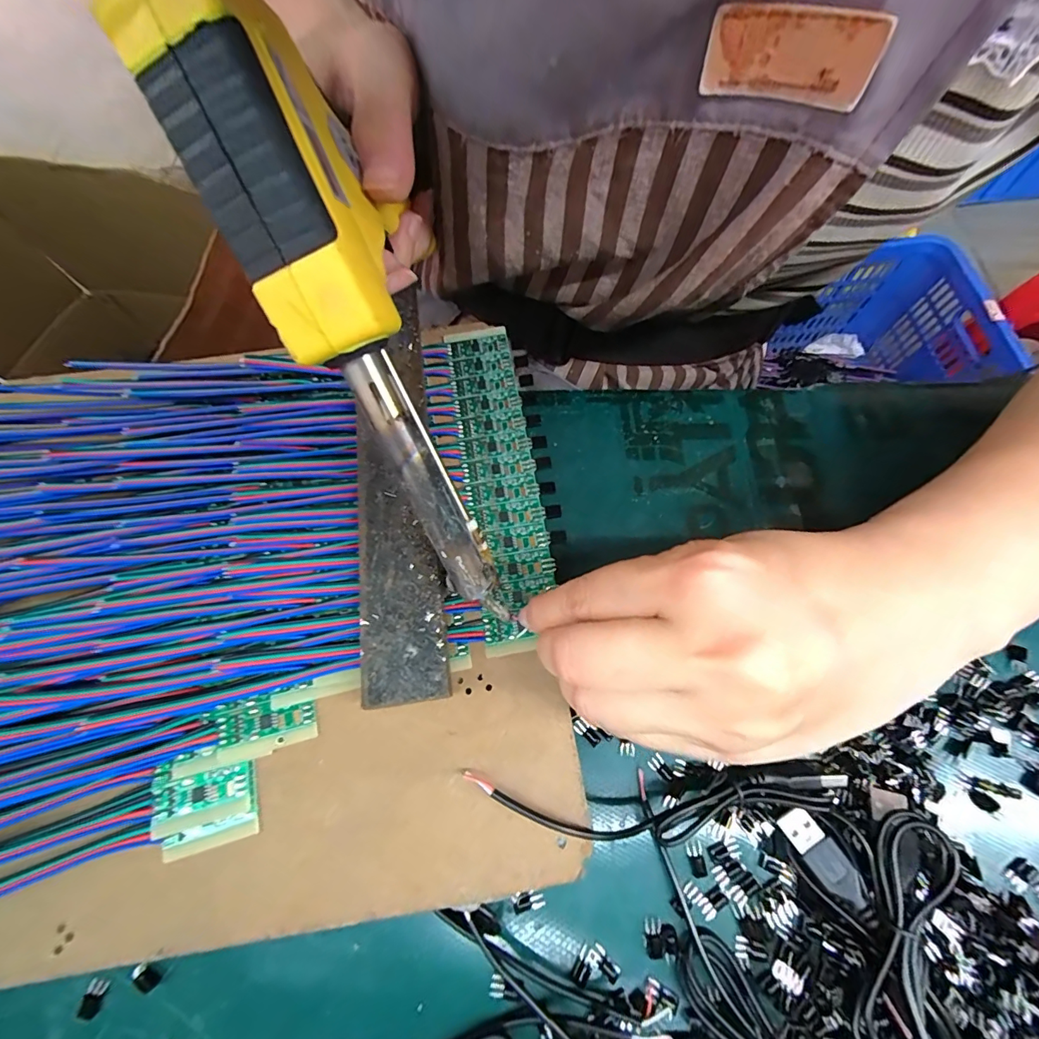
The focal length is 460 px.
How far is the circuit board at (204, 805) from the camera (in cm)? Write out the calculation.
Endpoints: (149, 830), (256, 794)
Real size ≈ 4.0 cm
Apparent size = √((256 - 149)² + (830 - 794)²) = 113 px
Depth = focal length × real size / apparent size = 460 × 4.0 / 113 = 16.3 cm
